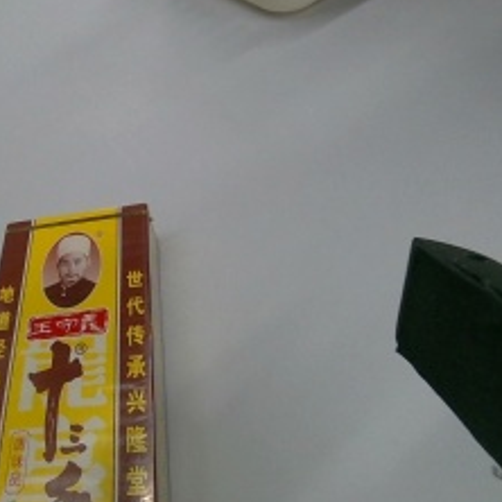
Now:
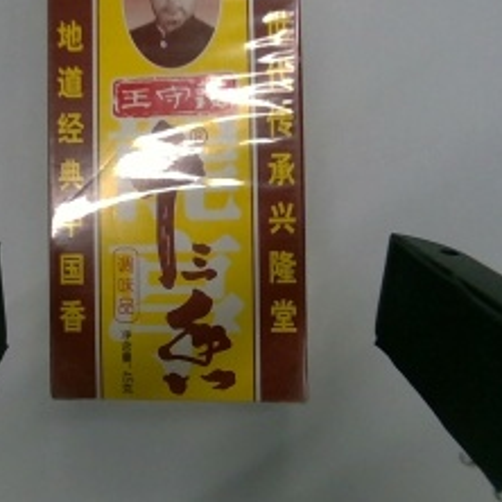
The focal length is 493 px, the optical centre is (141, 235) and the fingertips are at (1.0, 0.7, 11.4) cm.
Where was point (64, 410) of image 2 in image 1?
out of view
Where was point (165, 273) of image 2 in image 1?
[48, 449]
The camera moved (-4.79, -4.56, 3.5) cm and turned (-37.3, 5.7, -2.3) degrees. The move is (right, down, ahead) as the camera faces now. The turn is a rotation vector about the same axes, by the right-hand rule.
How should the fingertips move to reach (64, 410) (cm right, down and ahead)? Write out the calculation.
Same point in image 1: out of view, so can't triangulate
Depth by eye ≈ 13.8 cm
Right of the camera = (x − centre x) × depth / focal length = (64 − 141) × 13.8 / 493 = -2.2 cm
Down from the camera = (y − centre y) × depth / focal length = (410 − 235) × 13.8 / 493 = 4.9 cm
From the fingertips = (right, down, depth) − fingertips = (-2.2, 4.9, 13.8) − (1.0, 0.7, 11.4) = (-3.2, 4.2, 2.4) cm
If I closed now, would that point be between the fingertips? no
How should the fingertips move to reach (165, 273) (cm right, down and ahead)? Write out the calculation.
Same point in image 1: (48, 449)
Lens distortion: small
Corrected for the turn = (48, 449) rotated by (37.3, -5.7, 2.3) degrees = (-1, 110)
Shift in x = -1 − 165 = -166 px
Pixels from centre = -1 − 141 = -142 px
Depth = (focal length × move right − pixels from centre × move ahead) / shift = (493 × (-4.79) − (-142) × 3.5) / (-166) = (-2361.47 − (-497)) / (-166) = -1864.47 / (-166) = 11.2 cm
Right of the camera = (x − centre x) × depth / focal length = (165 − 141) × 11.2 / 493 = 0.5 cm
Down from the camera = (y − centre y) × depth / focal length = (273 − 235) × 11.2 / 493 = 0.9 cm
From the fingertips = (right, down, depth) − fingertips = (0.5, 0.9, 11.2) − (1.0, 0.7, 11.4) = (-0.5, 0.2, -0.2) cm
If I closed now, would that point be between the fingertips? yes
